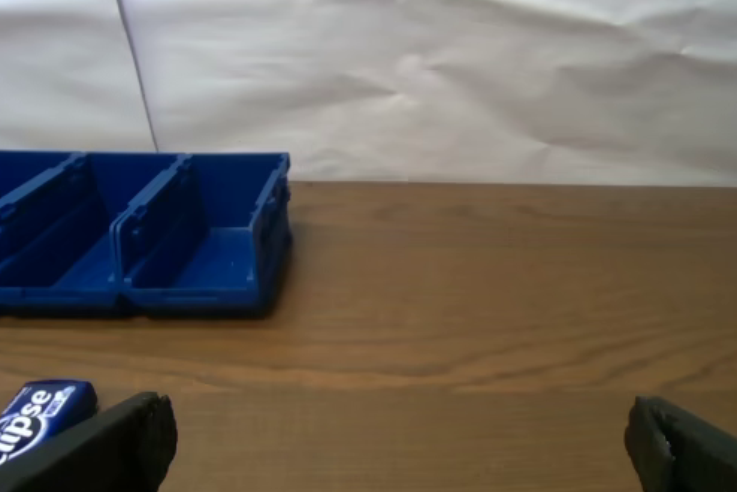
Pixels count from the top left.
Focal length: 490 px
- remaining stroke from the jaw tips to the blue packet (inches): 4.9
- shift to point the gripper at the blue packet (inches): 7.9 to the left, 5.2 down
